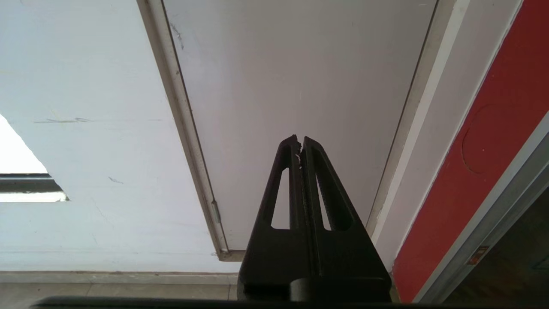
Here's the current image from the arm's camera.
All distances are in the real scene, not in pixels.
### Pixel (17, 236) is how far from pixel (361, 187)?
125.0 centimetres

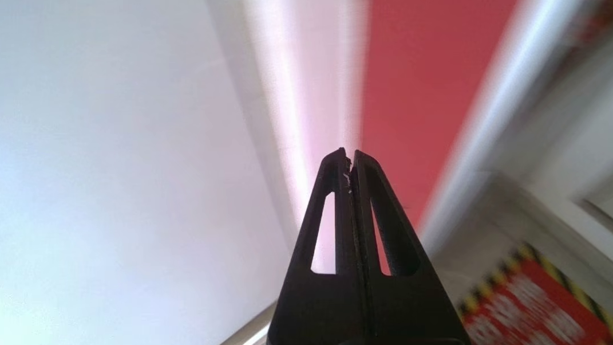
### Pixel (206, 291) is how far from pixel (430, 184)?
48.0 centimetres

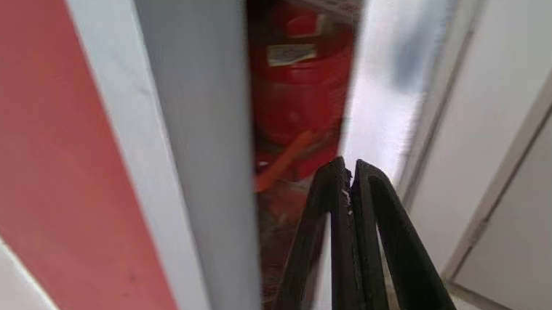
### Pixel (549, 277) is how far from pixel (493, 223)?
22.0 centimetres

